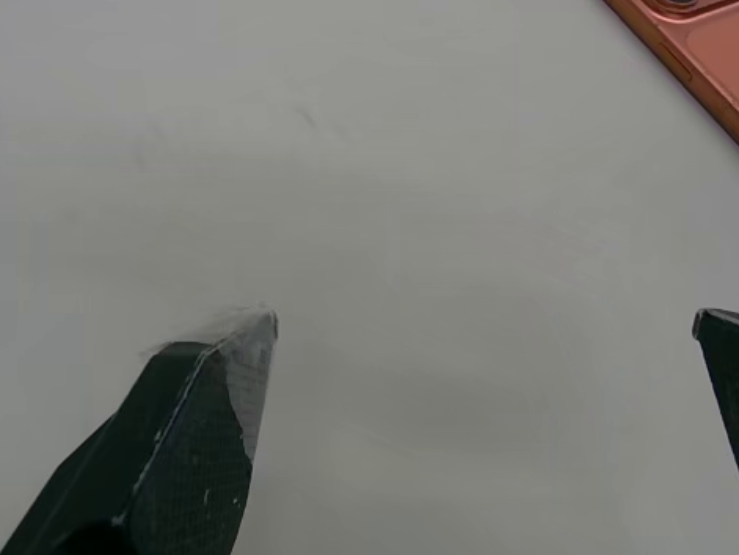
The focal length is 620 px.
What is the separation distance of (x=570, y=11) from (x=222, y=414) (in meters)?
0.188

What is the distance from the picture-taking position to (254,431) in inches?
3.61

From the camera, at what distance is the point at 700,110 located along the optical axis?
7.42 inches

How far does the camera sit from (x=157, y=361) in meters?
0.074

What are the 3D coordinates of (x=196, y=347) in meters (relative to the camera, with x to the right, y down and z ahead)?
(-0.021, 0.009, 0.078)

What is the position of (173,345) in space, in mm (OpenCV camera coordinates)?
(-24, 9, 79)

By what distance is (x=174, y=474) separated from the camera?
0.213ft

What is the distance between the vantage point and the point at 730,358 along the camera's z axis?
0.287 ft

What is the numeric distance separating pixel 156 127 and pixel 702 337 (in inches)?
5.87

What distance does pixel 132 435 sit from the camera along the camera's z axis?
0.211 feet

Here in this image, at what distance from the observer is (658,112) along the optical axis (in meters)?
0.186

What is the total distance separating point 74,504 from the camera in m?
0.059

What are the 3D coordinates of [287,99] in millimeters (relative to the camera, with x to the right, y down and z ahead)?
(-23, -52, 182)

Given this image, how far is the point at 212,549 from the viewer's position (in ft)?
0.242
